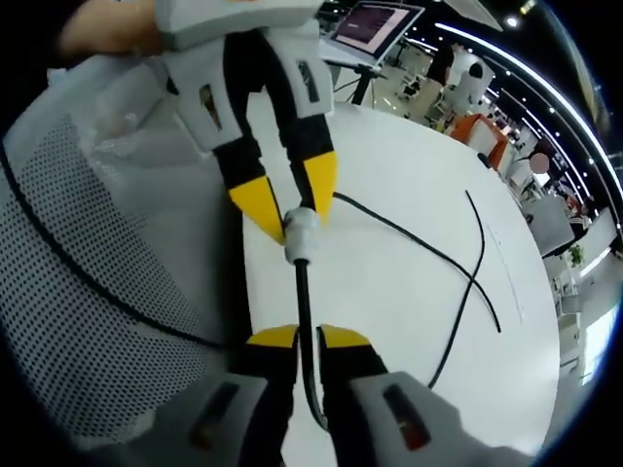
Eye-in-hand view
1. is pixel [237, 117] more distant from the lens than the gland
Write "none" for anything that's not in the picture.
No.
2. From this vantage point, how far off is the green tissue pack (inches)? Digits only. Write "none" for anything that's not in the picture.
none
